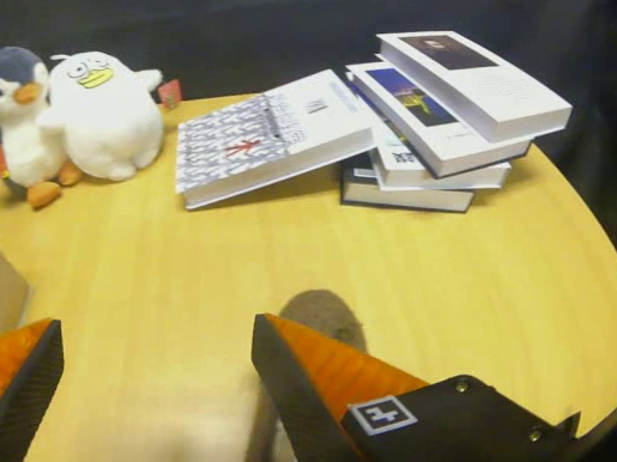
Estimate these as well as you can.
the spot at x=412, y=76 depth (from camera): 0.50 m
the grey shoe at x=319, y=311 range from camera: 0.30 m
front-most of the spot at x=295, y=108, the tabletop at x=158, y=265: The tabletop at x=158, y=265
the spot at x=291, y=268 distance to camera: 0.40 m
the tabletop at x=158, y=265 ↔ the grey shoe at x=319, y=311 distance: 0.20 m
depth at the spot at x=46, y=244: 0.41 m
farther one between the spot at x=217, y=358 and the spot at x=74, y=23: The spot at x=74, y=23
